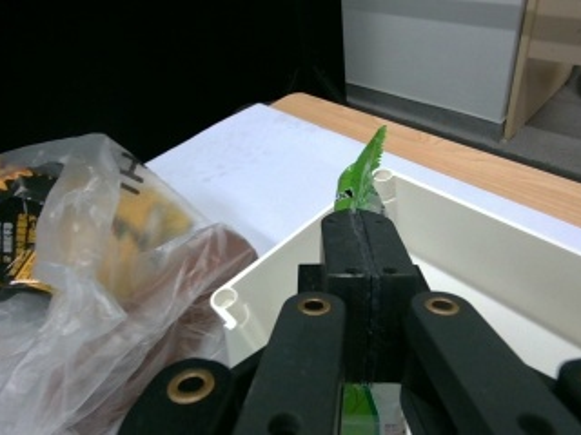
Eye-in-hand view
**Work out how far the spot at 545,321 is from the camera's viewpoint. Tell me briefly.**
Its depth is about 288 millimetres.

**From this vantage point, how far off is the spot at 202,115? Tell me briefly.**
1485 millimetres or so.

**am i right that the spot at 77,149 is further from camera than the spot at 66,86
Answer yes or no.**
no

**Compare the depth of the spot at 382,180 and the spot at 104,125. Which is farther? Tell me briefly.**
Farther: the spot at 104,125

**What's the distance from my viewpoint to the spot at 186,171? Tell me briefly.**
562 millimetres or so.

**For the log: distance between the spot at 77,149 and the spot at 545,321? Tell me briefly.**
My estimate is 427 millimetres.

